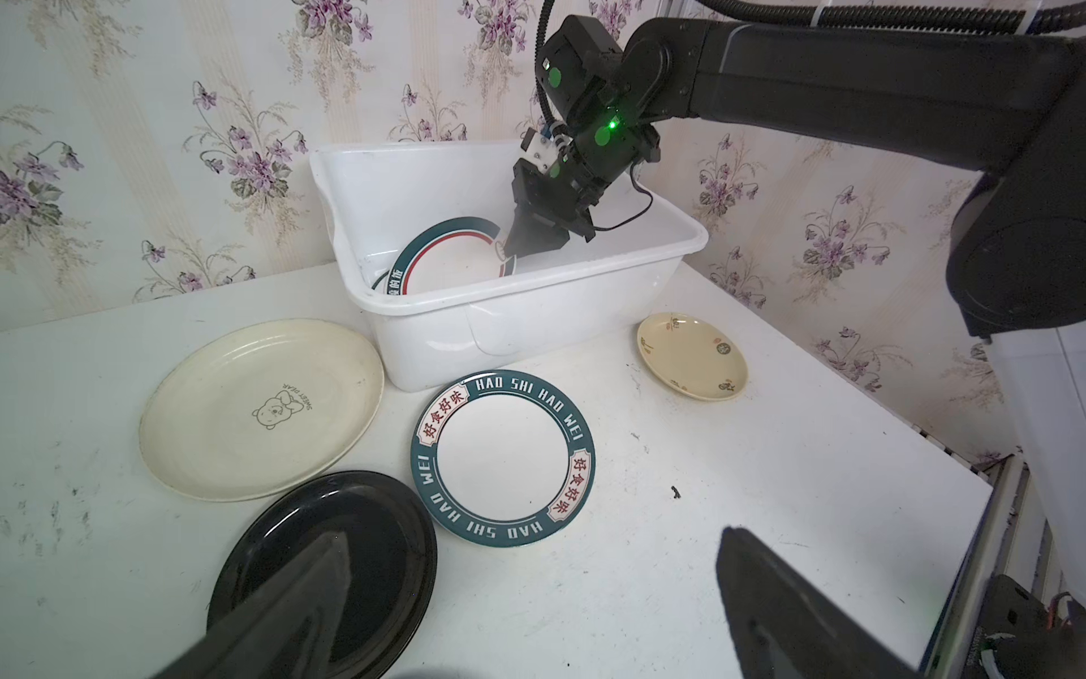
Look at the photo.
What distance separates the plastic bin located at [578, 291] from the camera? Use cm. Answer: Roughly 42.2 centimetres.
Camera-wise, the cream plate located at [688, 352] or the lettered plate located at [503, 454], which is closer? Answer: The lettered plate.
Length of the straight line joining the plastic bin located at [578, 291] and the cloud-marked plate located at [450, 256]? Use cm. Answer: Roughly 16.7 centimetres.
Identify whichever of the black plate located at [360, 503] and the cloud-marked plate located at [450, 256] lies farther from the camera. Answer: The cloud-marked plate sits farther back.
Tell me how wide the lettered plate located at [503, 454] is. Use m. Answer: Approximately 0.177 metres.
